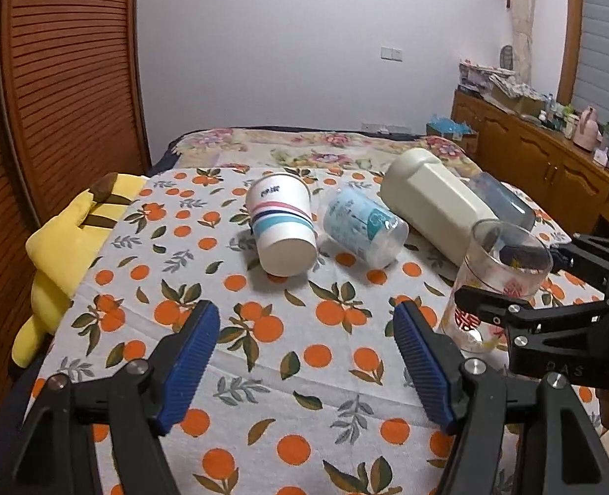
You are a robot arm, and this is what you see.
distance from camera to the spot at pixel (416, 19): 163 cm.
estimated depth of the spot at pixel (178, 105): 191 cm.
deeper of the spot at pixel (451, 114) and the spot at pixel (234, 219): The spot at pixel (451, 114).
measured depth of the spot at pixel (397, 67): 188 cm.
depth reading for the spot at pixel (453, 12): 157 cm.
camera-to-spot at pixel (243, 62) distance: 178 cm.
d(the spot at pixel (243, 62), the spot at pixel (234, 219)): 191 cm.
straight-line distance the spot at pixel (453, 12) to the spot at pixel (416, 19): 35 cm.
